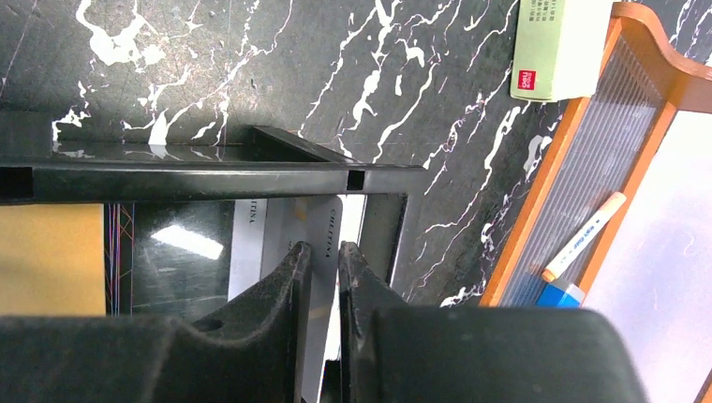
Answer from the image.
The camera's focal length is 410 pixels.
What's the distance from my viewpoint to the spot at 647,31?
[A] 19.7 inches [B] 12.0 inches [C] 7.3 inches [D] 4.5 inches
B
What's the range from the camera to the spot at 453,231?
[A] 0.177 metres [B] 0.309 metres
B
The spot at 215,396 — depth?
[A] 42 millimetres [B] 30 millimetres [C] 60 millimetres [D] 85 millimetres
A
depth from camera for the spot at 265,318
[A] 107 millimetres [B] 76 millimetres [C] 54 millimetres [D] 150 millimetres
B
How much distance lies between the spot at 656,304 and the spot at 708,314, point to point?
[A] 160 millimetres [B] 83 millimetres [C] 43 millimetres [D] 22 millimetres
C
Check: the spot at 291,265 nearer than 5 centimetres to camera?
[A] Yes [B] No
B
